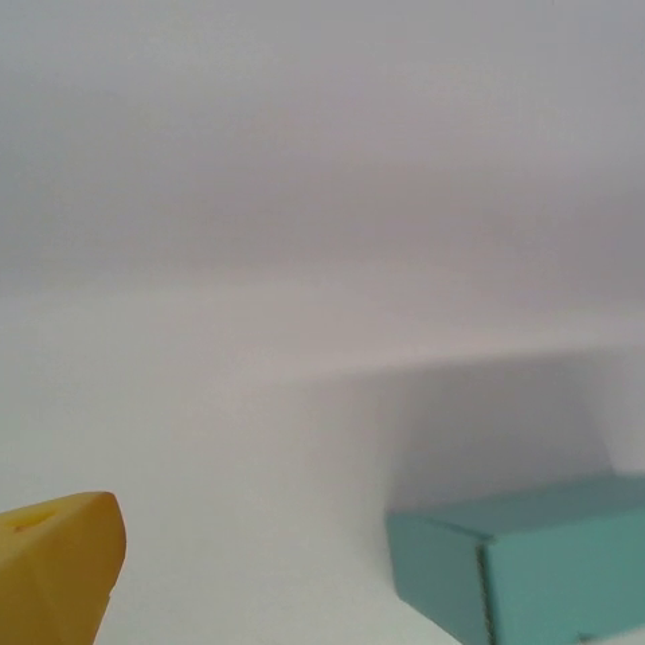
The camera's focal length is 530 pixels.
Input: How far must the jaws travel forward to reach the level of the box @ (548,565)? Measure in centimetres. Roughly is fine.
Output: The box @ (548,565) is 6 centimetres ahead.
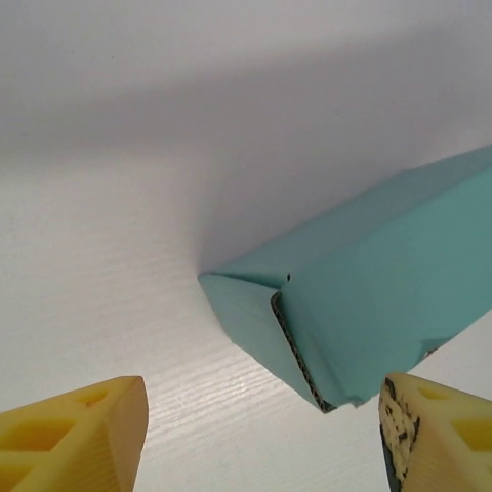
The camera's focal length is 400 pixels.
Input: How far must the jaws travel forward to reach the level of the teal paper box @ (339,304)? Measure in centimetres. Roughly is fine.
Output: The teal paper box @ (339,304) is 3 centimetres ahead.
